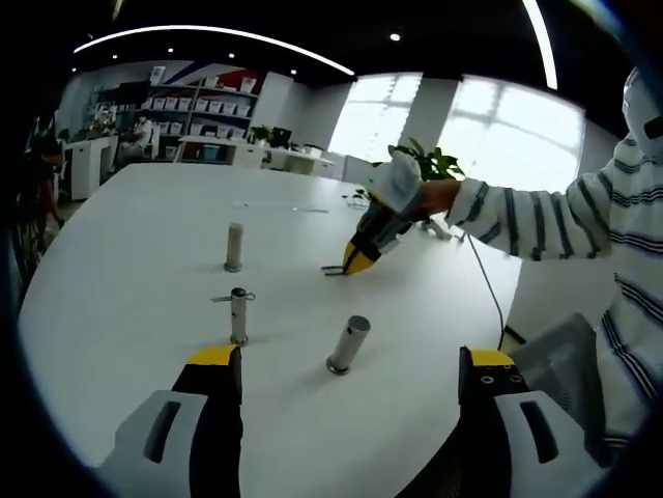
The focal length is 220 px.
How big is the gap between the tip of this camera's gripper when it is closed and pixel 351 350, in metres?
0.07

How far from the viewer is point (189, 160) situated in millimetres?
3437

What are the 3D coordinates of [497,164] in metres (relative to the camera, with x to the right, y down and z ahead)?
(1.680, -0.989, 1.863)

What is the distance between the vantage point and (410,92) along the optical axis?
8.633 feet

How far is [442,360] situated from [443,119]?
9.663 feet

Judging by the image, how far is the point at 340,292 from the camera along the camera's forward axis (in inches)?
12.44

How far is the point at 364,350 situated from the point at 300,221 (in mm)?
365

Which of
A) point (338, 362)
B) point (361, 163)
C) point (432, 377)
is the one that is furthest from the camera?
point (361, 163)

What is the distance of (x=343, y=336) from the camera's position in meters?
0.17

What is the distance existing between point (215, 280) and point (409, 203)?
276 millimetres

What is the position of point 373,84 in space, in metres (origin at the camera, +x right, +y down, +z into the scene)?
(0.502, -3.139, 3.172)

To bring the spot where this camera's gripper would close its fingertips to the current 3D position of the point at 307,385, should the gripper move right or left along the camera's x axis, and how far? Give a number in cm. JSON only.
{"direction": "left", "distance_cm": 3.9}

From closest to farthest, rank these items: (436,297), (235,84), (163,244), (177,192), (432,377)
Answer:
(432,377)
(163,244)
(436,297)
(177,192)
(235,84)

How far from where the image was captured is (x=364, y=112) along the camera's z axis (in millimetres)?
3379

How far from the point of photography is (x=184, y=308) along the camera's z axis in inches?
7.30

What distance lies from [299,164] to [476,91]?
2.93 metres

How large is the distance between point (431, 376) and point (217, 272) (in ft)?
0.99

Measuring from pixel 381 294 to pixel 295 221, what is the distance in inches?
10.90

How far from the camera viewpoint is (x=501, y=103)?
5.399 ft

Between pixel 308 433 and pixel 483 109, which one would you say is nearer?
pixel 308 433

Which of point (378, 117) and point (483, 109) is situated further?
point (378, 117)

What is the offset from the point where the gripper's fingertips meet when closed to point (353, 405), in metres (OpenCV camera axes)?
(0.003, 0.078, 0.048)

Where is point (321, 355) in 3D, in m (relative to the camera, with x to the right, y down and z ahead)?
(-0.025, 0.103, 0.206)

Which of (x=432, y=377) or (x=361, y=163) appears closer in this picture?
(x=432, y=377)

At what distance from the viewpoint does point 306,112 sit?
187.40 inches

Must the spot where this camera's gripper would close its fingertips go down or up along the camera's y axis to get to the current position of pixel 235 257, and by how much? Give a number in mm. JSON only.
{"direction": "up", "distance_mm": 53}

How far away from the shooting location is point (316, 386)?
171 millimetres
